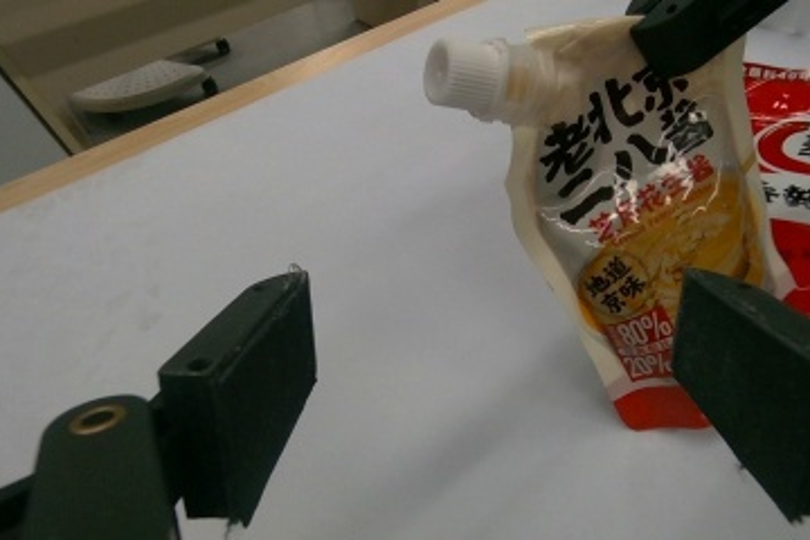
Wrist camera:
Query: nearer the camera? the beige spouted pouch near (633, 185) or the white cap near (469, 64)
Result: the white cap
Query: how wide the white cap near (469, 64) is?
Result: 2.2 cm
